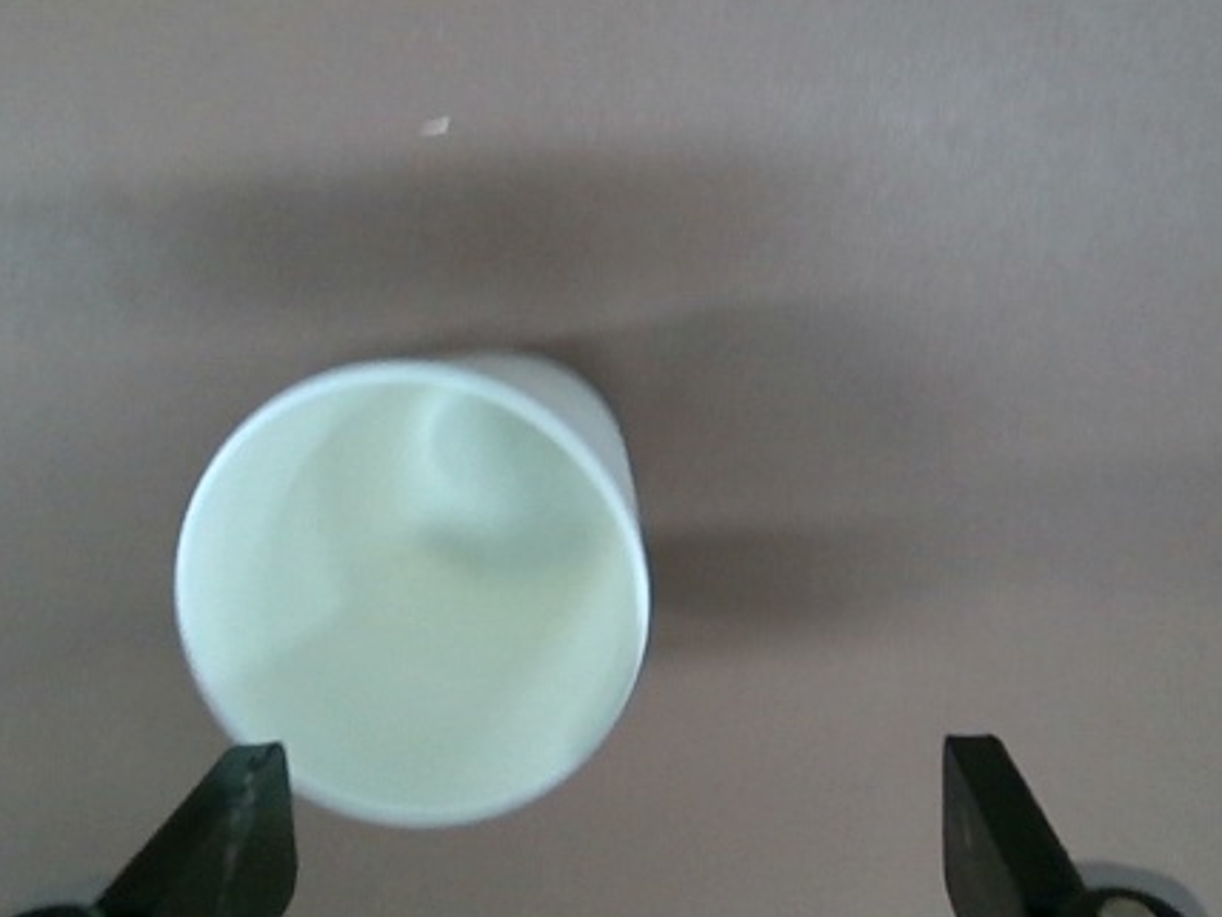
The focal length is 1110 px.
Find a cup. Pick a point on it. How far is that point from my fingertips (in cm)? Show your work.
Where the fingertips would meet: at (616, 758), depth ≈ 16.4 cm
Cup: at (412, 587), depth ≈ 23.3 cm
Ahead = object depth - fingertip depth = 23.3 - 16.4 = 6.9 cm
Right of the fingertips ≈ -4.8 cm
Down from the fingertips ≈ -1.1 cm
Distance = √(ahead² + right² + down²) = √(6.9² + (-4.8)² + (-1.1)²) = 8.5 cm
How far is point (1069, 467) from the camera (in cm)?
24.7
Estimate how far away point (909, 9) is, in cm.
23.6
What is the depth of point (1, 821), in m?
0.268
